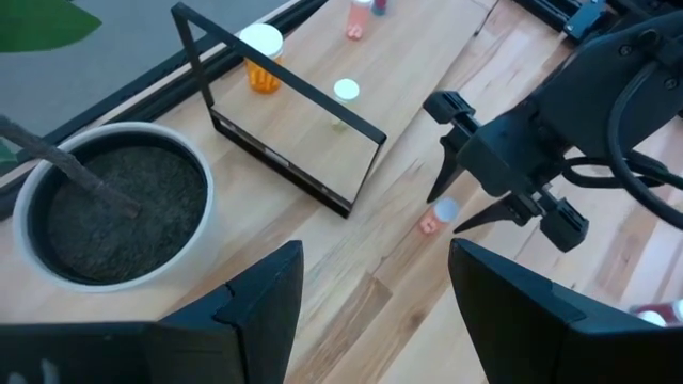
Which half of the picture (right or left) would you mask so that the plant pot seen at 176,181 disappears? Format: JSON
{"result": "left"}
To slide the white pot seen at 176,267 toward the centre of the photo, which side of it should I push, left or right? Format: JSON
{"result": "left"}
